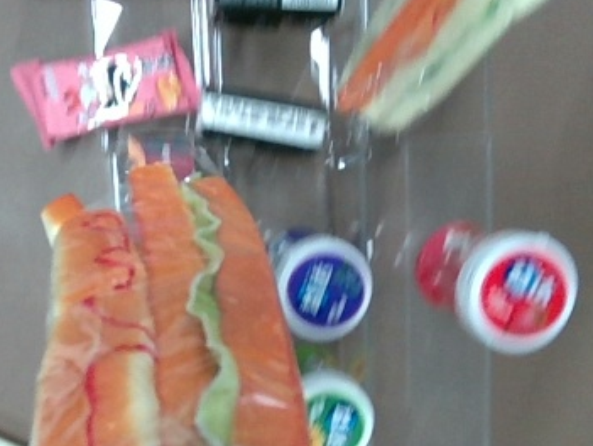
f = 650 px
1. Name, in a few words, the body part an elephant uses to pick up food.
Its trunk
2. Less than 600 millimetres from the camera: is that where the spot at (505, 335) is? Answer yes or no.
yes
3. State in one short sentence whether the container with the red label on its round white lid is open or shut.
The container is shut.
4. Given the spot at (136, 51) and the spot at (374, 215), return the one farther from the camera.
The spot at (374, 215) lies farther out.
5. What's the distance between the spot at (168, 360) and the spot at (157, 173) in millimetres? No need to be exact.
Straight line: 57 millimetres.
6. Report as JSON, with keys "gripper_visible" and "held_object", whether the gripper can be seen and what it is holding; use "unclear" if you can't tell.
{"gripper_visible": false, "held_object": "unclear"}
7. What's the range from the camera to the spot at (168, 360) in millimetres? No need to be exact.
The depth is 114 millimetres.
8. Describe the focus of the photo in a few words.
Blurry, with soft details
